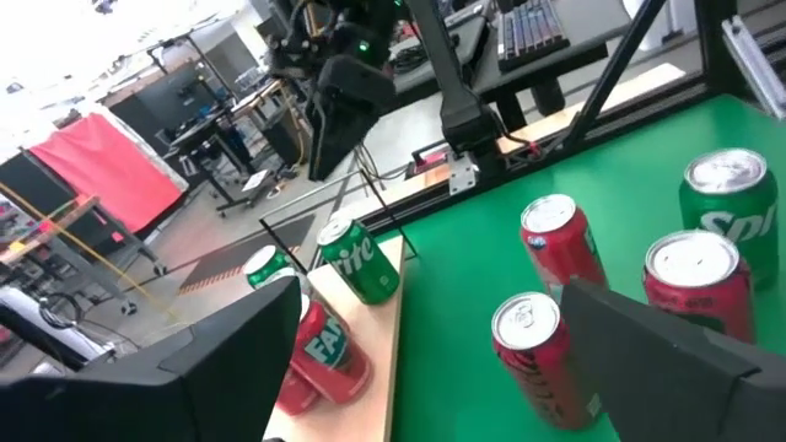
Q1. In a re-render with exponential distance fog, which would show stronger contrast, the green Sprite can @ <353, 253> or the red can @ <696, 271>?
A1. the red can

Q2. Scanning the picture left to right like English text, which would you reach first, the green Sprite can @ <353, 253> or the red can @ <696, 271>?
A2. the green Sprite can

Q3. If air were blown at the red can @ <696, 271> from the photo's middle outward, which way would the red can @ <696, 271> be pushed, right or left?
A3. right

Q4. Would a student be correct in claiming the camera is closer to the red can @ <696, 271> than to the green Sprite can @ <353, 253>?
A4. yes

